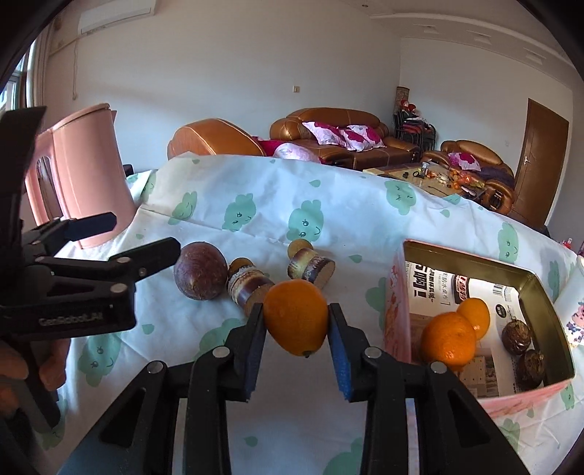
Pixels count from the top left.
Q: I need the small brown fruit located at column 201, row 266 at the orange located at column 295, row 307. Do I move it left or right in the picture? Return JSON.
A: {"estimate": "right"}
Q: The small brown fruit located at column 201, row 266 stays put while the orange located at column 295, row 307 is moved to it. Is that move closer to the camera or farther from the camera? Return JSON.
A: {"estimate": "farther"}
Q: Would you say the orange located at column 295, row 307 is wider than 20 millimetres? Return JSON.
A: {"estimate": true}
